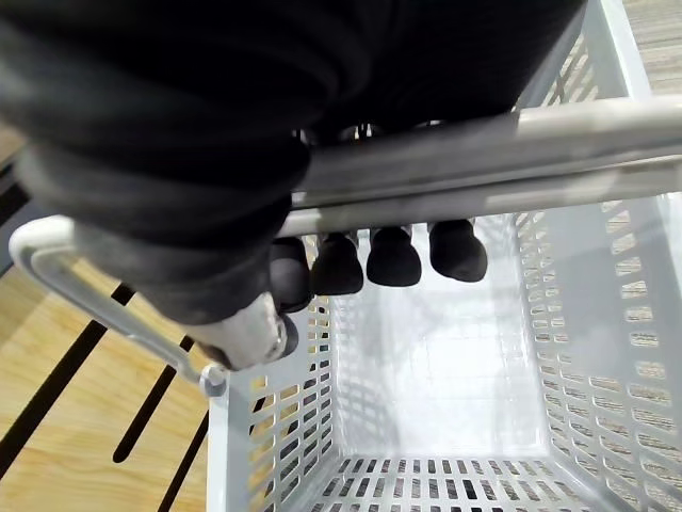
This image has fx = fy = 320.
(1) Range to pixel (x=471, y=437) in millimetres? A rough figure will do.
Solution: 310
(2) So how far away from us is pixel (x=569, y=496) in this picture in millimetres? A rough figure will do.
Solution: 229
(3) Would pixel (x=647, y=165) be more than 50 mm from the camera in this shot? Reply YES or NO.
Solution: YES
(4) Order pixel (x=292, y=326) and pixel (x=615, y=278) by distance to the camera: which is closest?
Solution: pixel (x=292, y=326)
